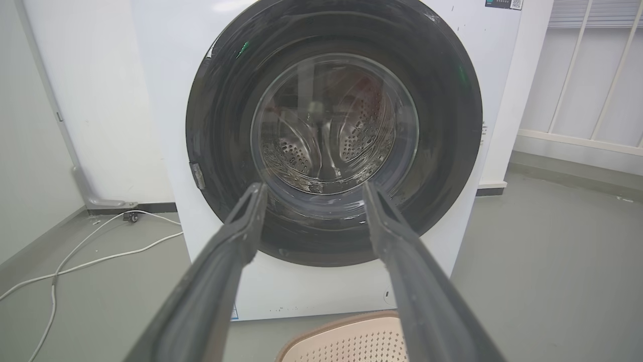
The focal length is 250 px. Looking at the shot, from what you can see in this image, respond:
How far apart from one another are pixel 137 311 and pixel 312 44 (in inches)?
32.47

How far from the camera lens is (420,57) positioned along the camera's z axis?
370 millimetres

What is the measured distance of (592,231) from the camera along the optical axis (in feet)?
3.136

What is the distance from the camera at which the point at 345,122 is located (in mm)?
479

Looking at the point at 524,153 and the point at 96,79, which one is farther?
the point at 524,153

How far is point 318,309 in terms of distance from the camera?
622mm

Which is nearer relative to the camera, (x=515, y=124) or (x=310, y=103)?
(x=310, y=103)

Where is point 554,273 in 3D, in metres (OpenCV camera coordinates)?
(0.769, 0.322, 0.771)

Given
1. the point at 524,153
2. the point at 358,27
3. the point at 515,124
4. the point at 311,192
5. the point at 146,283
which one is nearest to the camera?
the point at 358,27

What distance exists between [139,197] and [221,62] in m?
1.017

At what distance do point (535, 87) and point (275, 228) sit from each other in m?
1.863

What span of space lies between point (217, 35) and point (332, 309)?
2.090 feet

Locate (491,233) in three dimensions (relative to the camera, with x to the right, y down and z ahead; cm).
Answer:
(68.5, 23.3, 97.3)

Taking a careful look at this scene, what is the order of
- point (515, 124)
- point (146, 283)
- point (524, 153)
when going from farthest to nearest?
point (524, 153)
point (515, 124)
point (146, 283)

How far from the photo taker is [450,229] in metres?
0.548

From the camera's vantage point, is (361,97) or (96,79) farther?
(96,79)

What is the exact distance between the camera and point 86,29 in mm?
802

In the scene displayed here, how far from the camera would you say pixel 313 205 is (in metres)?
0.524

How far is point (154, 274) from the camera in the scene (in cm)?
79.7

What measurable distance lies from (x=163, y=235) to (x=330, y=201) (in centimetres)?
80.9

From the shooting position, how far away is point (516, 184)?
1344mm

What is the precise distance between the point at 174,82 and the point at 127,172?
88.4 centimetres

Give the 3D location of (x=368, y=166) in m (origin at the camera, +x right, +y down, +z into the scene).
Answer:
(0.102, -0.018, 0.521)
